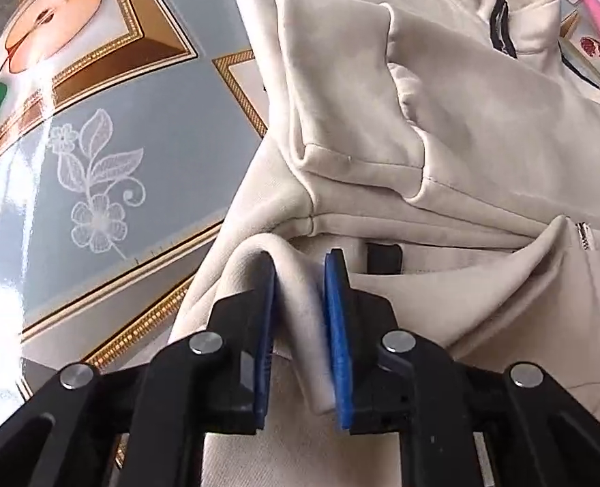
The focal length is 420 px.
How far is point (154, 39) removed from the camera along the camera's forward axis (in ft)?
0.57

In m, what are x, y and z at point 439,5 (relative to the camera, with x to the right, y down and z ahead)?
(0.118, -0.192, 0.293)

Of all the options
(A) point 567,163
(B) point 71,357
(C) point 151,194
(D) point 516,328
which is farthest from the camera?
(A) point 567,163

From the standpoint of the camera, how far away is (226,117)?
0.18 m

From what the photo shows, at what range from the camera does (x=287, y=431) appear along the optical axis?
131 millimetres

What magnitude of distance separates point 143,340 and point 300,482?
0.240ft

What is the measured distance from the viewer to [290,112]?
0.17 meters

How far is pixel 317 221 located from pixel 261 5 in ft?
0.38

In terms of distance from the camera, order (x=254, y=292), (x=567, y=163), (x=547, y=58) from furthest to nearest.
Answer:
(x=547, y=58) → (x=567, y=163) → (x=254, y=292)

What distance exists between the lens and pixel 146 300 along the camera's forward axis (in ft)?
0.47

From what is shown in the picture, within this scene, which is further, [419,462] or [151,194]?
[151,194]

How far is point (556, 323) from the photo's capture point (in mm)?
201

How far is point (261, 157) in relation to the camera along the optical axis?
0.553ft

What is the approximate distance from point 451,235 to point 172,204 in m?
0.13

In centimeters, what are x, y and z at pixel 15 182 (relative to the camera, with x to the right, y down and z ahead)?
(-11.4, -1.9, 13.9)

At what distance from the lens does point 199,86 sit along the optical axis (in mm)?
177

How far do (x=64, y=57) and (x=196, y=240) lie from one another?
107 mm

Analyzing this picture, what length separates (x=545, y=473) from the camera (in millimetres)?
52

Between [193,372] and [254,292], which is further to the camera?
[254,292]

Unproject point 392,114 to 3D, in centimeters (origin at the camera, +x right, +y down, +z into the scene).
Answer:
(4.5, -6.1, 19.2)

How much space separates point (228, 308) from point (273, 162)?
3.31 inches

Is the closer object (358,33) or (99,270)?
(99,270)

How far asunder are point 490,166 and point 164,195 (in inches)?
7.29
